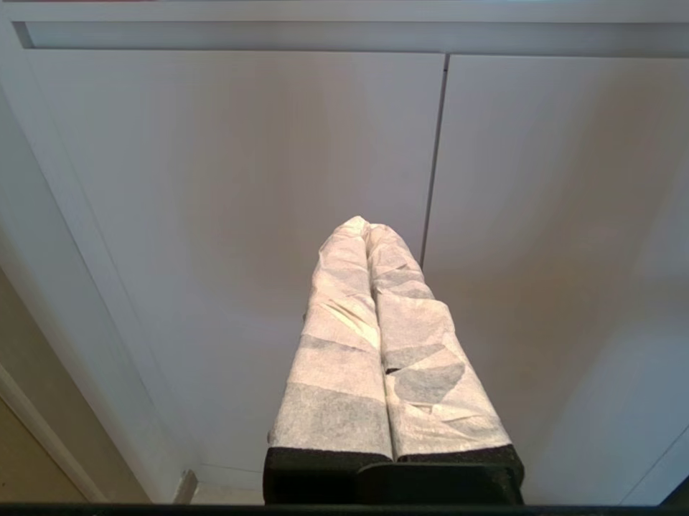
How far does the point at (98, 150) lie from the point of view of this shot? About 516 mm
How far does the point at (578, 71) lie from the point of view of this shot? About 427 mm
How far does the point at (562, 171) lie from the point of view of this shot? About 492 mm
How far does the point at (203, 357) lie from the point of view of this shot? About 754 mm
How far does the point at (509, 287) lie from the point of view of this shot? About 606 mm
